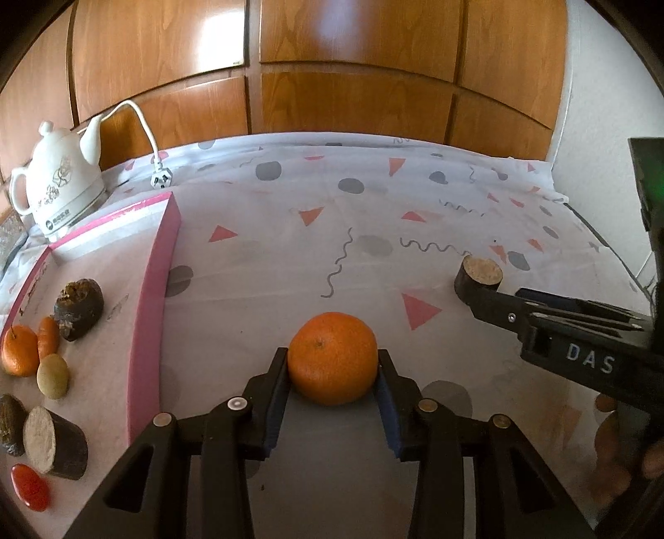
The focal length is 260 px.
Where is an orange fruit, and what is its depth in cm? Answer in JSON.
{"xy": [333, 352], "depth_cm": 9.8}
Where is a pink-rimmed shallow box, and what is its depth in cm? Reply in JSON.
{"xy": [123, 249], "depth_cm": 17.7}
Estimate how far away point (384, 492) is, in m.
0.078
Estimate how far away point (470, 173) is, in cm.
31.8
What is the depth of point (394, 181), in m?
0.297
